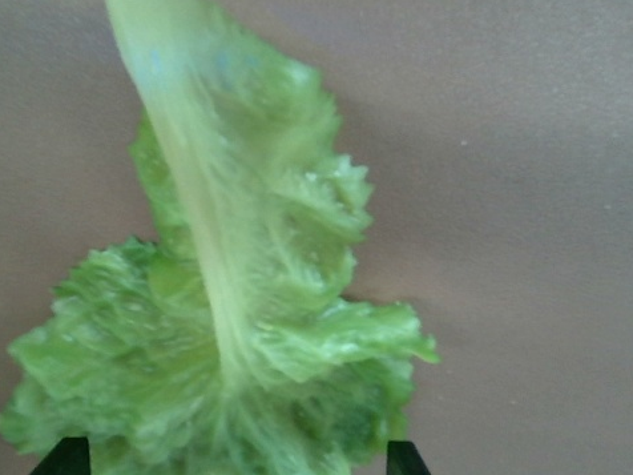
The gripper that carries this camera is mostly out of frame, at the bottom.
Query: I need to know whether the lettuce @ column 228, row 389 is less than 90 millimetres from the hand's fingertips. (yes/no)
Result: yes
